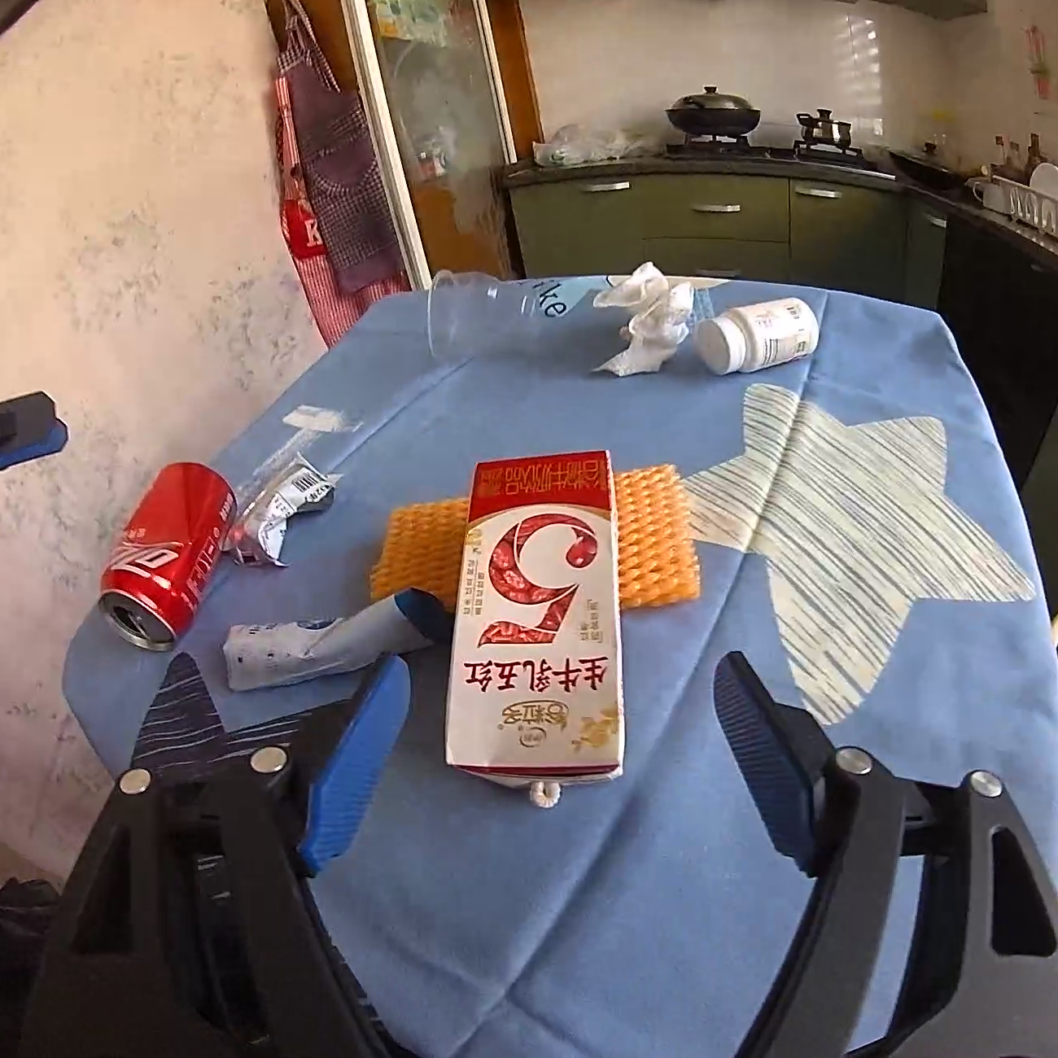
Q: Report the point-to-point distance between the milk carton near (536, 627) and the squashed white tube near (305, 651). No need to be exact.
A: 11 cm
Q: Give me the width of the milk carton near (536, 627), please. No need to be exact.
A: 5 cm
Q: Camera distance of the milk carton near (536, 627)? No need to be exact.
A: 15 cm
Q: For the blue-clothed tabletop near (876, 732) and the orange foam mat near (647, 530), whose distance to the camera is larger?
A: The orange foam mat
